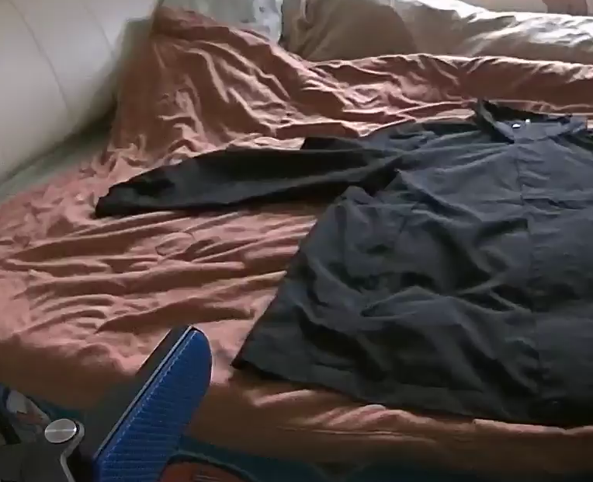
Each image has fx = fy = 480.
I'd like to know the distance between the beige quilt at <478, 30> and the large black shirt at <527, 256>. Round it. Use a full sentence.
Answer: The beige quilt at <478, 30> and the large black shirt at <527, 256> sit about 101 cm from each other.
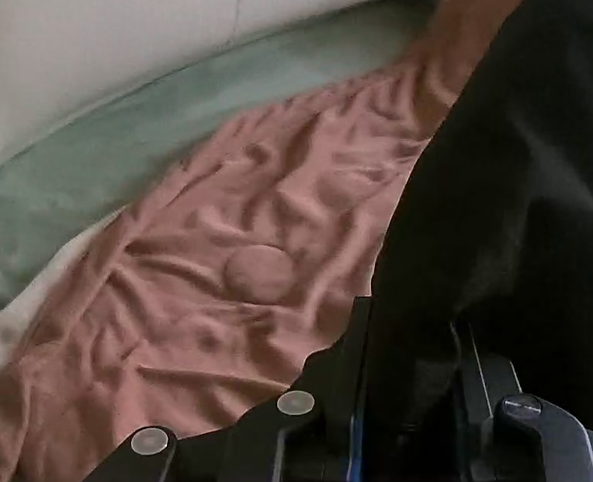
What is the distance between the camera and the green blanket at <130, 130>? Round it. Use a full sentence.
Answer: In camera coordinates, the green blanket at <130, 130> has a depth of 42 cm.
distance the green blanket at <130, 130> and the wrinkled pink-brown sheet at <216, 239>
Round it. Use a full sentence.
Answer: The vector from the green blanket at <130, 130> to the wrinkled pink-brown sheet at <216, 239> has a length of 15 cm.
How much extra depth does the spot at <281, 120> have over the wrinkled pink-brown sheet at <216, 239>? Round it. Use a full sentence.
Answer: The depth gap between the wrinkled pink-brown sheet at <216, 239> and the farther spot at <281, 120> is 8 cm.
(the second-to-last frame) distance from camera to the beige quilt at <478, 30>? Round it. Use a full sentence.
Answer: The beige quilt at <478, 30> lies at roughly 122 cm from the camera.
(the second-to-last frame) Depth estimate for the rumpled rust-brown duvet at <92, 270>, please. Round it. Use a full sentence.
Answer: The rumpled rust-brown duvet at <92, 270> lies at roughly 62 cm from the camera.
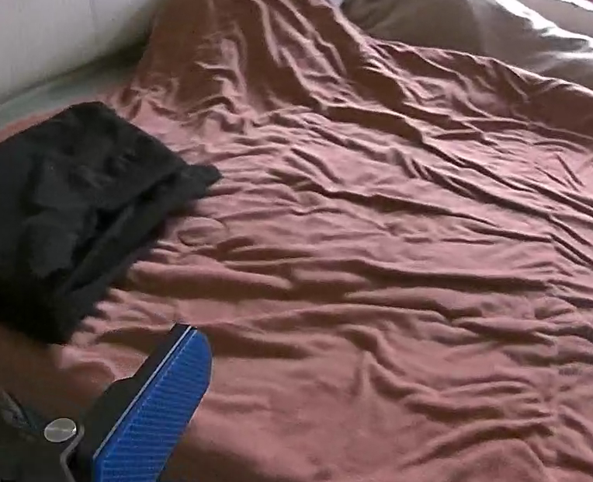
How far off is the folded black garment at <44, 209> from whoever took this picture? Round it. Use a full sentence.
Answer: In this image, the depth of the folded black garment at <44, 209> is roughly 44 cm.
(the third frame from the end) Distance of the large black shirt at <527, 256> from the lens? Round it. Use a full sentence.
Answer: The camera sees the large black shirt at <527, 256> at a depth of 49 cm.
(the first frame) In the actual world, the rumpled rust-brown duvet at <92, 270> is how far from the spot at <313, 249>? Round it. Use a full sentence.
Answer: Going straight from the rumpled rust-brown duvet at <92, 270> to the spot at <313, 249> covers 31 cm.
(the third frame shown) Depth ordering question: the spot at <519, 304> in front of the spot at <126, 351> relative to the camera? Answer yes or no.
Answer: no
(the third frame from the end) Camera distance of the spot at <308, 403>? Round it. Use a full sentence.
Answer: The depth of the spot at <308, 403> is 39 cm.
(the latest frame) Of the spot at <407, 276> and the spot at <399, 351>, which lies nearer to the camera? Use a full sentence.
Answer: The nearer to the camera, of the spot at <407, 276> and the spot at <399, 351>, is the spot at <399, 351>.
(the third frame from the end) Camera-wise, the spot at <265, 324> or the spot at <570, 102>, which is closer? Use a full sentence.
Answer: Between the spot at <570, 102> and the spot at <265, 324>, the nearer to the camera turns out to be the spot at <265, 324>.
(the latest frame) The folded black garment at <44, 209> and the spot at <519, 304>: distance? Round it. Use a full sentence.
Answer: The folded black garment at <44, 209> and the spot at <519, 304> sit about 50 cm from each other.
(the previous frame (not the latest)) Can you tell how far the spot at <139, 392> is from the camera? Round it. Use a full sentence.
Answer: The camera depth at the spot at <139, 392> is 29 cm.
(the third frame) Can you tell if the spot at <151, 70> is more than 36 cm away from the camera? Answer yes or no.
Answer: yes
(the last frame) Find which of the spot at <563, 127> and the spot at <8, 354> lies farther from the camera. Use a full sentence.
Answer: Seen from the camera, of the spot at <563, 127> and the spot at <8, 354> the further one is the spot at <563, 127>.
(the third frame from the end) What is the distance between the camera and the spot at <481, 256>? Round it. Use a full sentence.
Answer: Relative to the camera, the spot at <481, 256> sits at a depth of 50 cm.
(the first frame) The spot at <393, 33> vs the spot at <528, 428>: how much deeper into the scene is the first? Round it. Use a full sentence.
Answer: Relative to the camera, the spot at <393, 33> is deeper than the spot at <528, 428> by 93 cm.
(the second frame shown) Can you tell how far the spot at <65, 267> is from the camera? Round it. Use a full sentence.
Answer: From where the picture was taken, the spot at <65, 267> is about 31 cm away.
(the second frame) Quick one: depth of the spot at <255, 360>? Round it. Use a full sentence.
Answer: The depth of the spot at <255, 360> is 32 cm.
